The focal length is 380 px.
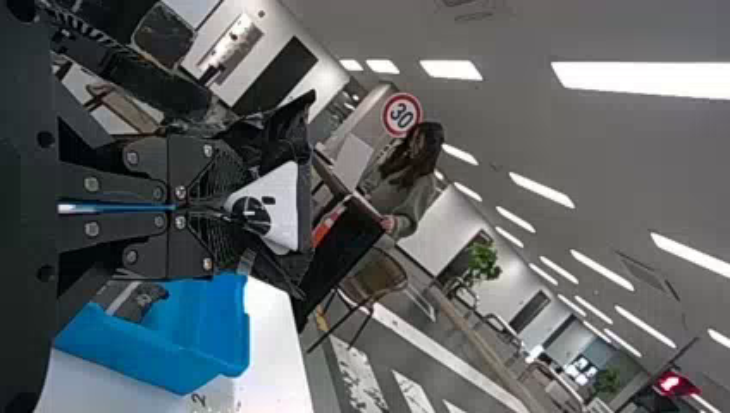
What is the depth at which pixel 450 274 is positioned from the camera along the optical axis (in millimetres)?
6293

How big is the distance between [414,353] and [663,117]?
3156mm

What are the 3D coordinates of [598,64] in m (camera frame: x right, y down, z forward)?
(1.546, -0.953, 2.509)

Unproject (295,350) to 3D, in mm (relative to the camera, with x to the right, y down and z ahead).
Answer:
(-137, 268, 686)

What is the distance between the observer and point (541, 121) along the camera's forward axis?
377.0 centimetres

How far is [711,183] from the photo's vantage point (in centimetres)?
273.3

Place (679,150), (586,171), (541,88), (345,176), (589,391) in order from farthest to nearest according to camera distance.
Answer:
1. (589,391)
2. (586,171)
3. (541,88)
4. (679,150)
5. (345,176)

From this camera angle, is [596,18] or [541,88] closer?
[596,18]

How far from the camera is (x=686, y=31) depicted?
203.1 centimetres

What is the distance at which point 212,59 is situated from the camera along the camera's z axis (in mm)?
6201

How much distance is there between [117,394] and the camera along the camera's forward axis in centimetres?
36.6

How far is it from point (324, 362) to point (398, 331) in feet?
6.541

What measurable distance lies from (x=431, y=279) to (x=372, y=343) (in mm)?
2963

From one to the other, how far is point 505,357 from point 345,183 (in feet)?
17.683

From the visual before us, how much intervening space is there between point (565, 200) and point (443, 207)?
86.13 inches

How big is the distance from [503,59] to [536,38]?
53.1 centimetres

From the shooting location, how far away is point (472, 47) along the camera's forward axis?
3.662 metres

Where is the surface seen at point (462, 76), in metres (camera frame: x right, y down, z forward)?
(1.052, -1.466, 4.247)

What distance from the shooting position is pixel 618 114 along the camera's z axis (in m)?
2.896

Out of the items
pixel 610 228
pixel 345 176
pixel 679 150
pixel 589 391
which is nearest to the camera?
pixel 345 176

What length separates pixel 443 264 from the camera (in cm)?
635.3

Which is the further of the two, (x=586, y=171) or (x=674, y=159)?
(x=586, y=171)

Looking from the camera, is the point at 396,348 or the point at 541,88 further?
the point at 396,348
